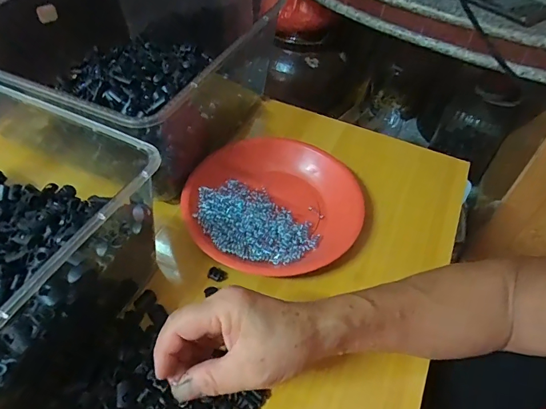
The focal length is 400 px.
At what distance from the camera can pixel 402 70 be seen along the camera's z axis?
1.181m

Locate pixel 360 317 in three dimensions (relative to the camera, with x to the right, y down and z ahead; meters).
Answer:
(0.065, 0.083, 0.292)

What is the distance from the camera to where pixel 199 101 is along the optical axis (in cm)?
45.0

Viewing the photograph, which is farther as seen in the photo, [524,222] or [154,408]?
[524,222]

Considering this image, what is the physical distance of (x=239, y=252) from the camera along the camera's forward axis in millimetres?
402

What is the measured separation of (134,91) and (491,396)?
53.0 cm

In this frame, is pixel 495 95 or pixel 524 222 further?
pixel 495 95

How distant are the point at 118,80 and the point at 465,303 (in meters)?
0.416

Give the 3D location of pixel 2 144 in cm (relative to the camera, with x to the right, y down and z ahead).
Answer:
(-33.6, -7.4, 49.2)

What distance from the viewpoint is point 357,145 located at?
1.892ft

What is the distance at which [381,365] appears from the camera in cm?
34.1

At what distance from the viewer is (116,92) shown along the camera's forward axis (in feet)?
1.458

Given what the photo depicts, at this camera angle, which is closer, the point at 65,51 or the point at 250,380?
the point at 250,380

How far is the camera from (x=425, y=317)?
0.312 meters

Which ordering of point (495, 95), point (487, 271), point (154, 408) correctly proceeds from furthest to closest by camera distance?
point (495, 95) → point (487, 271) → point (154, 408)

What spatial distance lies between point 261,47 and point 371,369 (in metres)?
0.893

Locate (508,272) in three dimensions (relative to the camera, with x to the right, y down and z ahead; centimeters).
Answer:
(20.4, 5.9, 34.2)

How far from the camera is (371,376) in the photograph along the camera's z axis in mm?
340

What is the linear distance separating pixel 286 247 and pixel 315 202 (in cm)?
7.9

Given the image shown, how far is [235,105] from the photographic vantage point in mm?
526

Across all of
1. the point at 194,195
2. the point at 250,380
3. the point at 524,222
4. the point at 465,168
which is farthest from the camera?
the point at 524,222

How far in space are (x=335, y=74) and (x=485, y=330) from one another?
1.008 m

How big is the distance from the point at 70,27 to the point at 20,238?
0.389 meters
